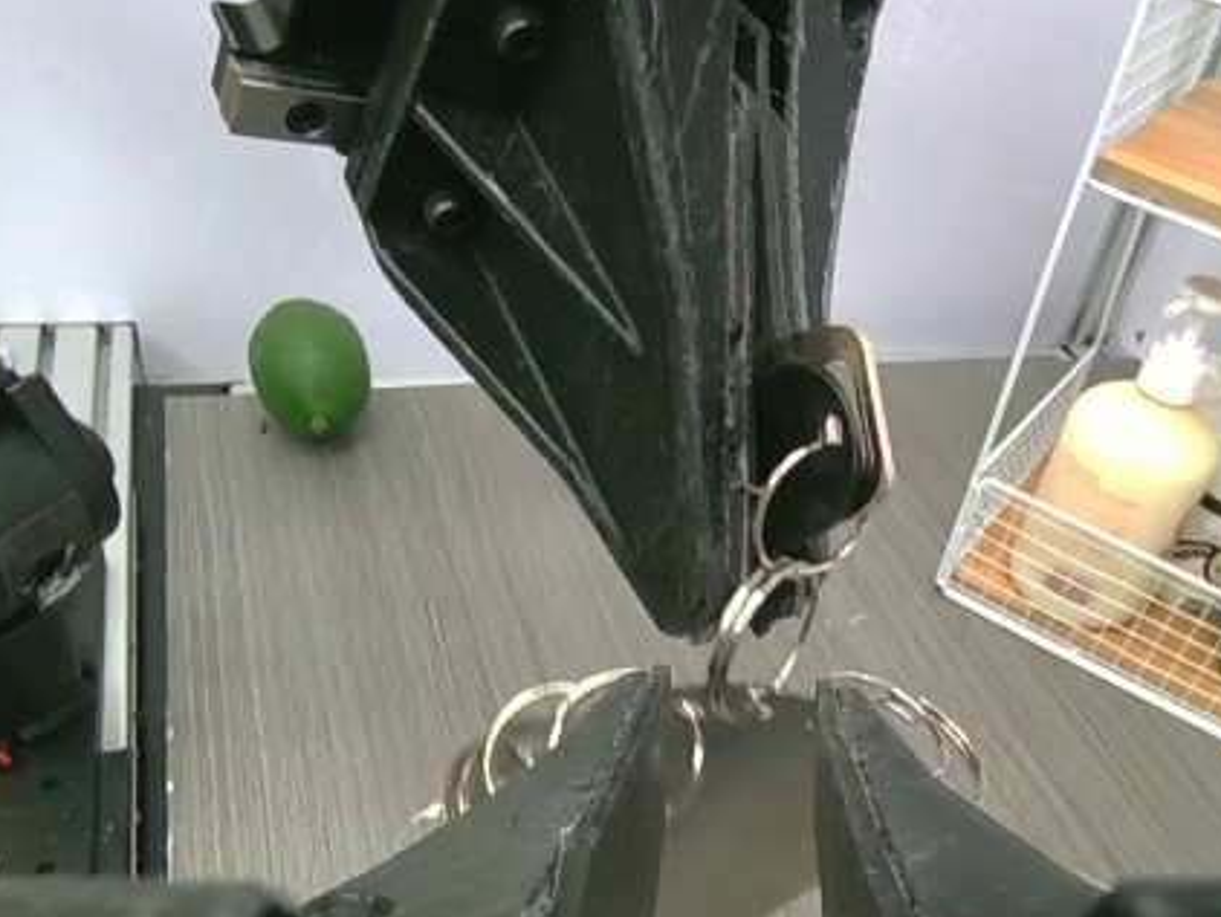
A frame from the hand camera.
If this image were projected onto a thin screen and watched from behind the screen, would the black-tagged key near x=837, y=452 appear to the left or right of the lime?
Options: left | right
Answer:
left
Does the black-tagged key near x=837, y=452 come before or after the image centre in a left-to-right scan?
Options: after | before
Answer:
after
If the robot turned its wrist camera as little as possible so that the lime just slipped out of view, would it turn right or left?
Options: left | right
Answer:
right
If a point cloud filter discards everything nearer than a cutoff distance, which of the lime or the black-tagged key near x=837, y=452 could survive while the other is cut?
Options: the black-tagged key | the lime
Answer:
the lime
